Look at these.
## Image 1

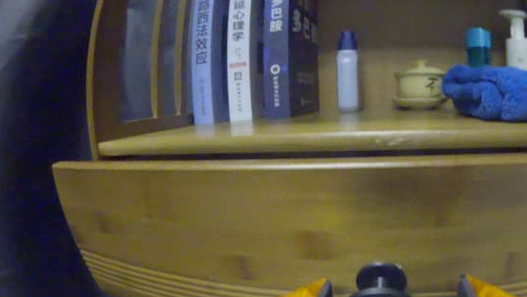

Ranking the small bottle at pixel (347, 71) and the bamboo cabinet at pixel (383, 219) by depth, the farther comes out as the small bottle.
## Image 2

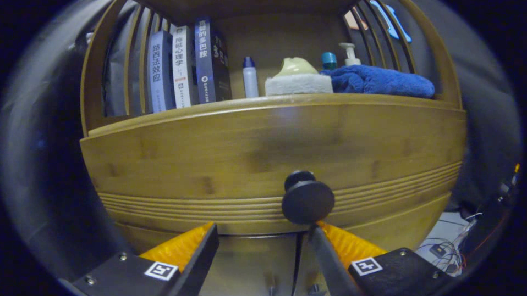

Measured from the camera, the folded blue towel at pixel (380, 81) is 6.9 inches away.
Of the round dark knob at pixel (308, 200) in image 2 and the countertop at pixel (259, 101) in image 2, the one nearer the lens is the round dark knob.
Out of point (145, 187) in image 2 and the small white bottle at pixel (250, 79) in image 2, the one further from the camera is the small white bottle at pixel (250, 79) in image 2.
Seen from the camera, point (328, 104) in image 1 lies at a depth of 21.6 inches.
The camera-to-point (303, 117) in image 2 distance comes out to 5.5 inches.
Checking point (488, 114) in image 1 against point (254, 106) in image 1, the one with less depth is point (488, 114) in image 1.
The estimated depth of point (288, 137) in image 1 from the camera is 8.3 inches.
